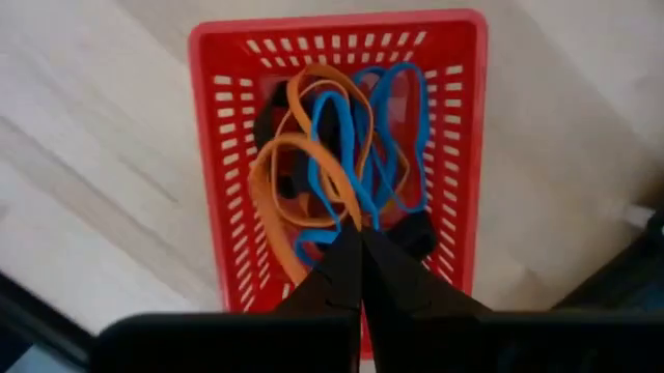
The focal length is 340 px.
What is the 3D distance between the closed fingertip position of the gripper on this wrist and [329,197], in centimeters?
5.7

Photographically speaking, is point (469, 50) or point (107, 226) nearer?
point (469, 50)

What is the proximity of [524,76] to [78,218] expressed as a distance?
278 mm

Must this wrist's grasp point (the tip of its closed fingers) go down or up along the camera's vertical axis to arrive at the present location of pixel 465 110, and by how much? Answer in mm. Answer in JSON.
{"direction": "up", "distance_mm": 50}

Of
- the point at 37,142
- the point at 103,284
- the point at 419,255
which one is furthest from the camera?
the point at 103,284

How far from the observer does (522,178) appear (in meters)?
0.198

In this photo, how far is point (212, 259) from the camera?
21.4cm

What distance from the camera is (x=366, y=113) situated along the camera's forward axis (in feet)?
0.554

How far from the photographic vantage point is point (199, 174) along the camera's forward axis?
0.200m

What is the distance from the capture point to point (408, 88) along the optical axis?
18.1 cm

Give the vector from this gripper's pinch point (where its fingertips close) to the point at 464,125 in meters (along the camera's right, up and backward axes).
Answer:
(0.046, 0.043, -0.032)

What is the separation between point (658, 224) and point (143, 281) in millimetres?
309

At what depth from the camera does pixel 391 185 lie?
0.182 m

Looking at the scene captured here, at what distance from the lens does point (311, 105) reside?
6.40 inches

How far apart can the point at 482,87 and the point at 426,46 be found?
1.37 inches

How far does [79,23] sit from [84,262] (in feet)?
0.476

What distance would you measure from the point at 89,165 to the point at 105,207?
2.7cm

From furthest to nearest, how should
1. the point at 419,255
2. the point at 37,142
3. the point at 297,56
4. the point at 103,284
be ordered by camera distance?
1. the point at 103,284
2. the point at 37,142
3. the point at 419,255
4. the point at 297,56

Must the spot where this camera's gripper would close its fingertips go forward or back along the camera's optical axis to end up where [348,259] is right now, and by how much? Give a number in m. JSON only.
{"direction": "back", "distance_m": 0.029}

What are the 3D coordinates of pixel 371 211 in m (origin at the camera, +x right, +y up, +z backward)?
(0.021, -0.014, -0.171)

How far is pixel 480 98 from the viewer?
0.428 ft

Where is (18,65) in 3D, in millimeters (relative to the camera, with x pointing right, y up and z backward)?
(-175, 67, -188)

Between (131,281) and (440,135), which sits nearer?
(440,135)

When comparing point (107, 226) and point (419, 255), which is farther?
point (107, 226)

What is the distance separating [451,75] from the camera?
0.149 meters

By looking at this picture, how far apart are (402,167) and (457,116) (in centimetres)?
4.8

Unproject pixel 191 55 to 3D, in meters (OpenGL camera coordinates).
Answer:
(-0.054, 0.050, -0.130)
